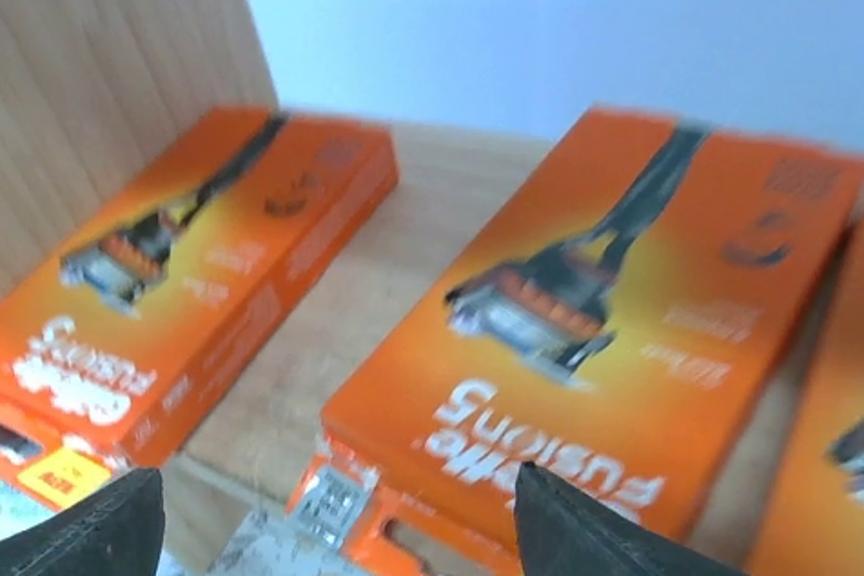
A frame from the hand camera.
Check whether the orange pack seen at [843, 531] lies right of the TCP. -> yes
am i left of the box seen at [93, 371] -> no
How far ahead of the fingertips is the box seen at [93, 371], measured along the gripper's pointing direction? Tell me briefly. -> Roughly 8.3 centimeters.
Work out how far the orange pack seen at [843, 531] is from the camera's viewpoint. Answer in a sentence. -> Its depth is about 16.0 centimeters.
